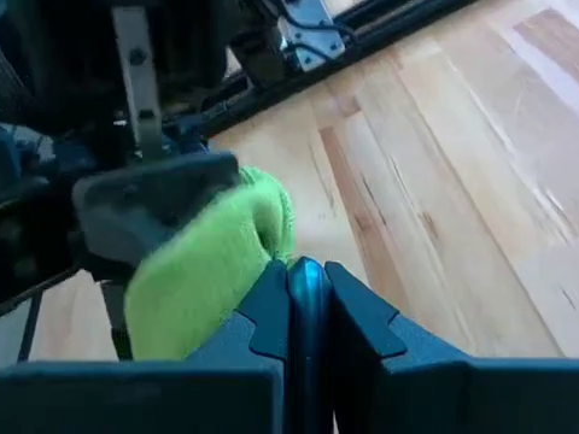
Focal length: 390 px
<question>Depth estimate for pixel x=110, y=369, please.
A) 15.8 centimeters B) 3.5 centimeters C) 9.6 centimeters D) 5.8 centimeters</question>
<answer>B</answer>
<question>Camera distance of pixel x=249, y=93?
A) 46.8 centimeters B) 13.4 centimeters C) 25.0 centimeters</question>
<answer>A</answer>
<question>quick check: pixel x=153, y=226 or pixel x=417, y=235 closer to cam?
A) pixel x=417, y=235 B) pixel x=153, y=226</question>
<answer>B</answer>
